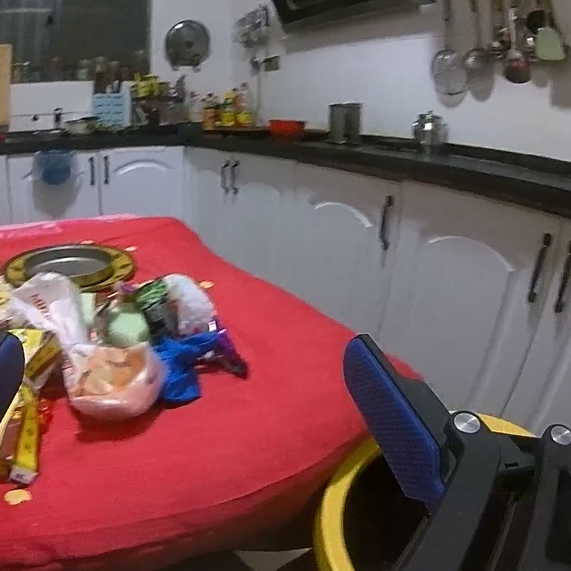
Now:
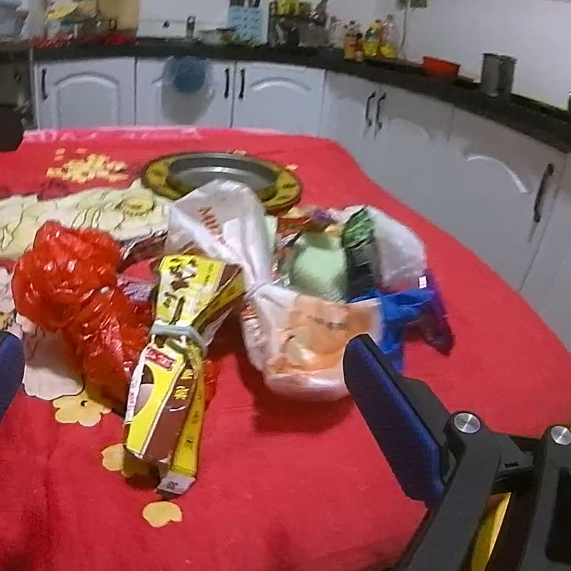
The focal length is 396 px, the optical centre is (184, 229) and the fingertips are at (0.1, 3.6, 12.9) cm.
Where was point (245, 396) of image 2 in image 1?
[73, 421]
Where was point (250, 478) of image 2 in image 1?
[76, 472]
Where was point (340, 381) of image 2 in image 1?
[127, 401]
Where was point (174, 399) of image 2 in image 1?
[12, 419]
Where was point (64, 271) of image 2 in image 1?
out of view
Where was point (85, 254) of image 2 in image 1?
out of view
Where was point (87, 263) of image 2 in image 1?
out of view
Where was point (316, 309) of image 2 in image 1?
[106, 354]
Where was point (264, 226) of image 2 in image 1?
[79, 302]
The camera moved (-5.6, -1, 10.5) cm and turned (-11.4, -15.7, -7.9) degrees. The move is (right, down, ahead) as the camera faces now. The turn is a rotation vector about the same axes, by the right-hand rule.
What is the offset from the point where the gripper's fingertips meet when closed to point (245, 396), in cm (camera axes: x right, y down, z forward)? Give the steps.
Same point in image 1: (73, 421)
Lens distortion: too large to triangulate
Depth ≈ 20.5 cm
Right of the camera ≈ 3.4 cm
Down from the camera ≈ 9.3 cm
From the fingertips = (right, down, depth) - fingertips = (3.4, 9.3, 20.5) - (0.1, 3.6, 12.9) = (3.3, 5.7, 7.6) cm
Between the fingers? no
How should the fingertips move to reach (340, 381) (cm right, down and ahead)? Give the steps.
Same point in image 1: (127, 401)
Lens distortion: too large to triangulate
Depth ≈ 17.4 cm
Right of the camera ≈ 7.7 cm
Down from the camera ≈ 7.5 cm
From the fingertips = (right, down, depth) - fingertips = (7.7, 7.5, 17.4) - (0.1, 3.6, 12.9) = (7.6, 3.9, 4.5) cm
Between the fingers? no
